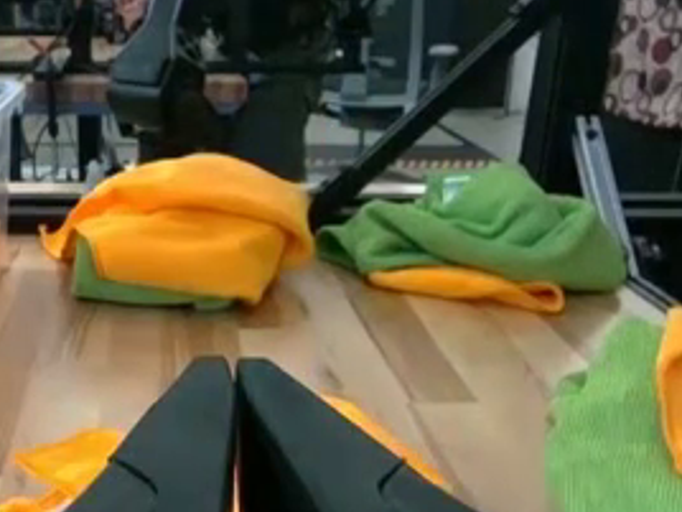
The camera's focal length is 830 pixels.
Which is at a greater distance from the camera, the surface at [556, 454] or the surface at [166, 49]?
the surface at [166, 49]
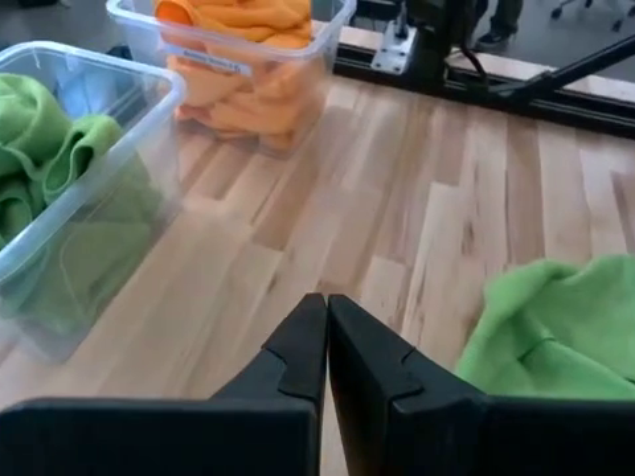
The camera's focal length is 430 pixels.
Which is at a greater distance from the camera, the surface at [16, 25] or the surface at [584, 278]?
the surface at [16, 25]
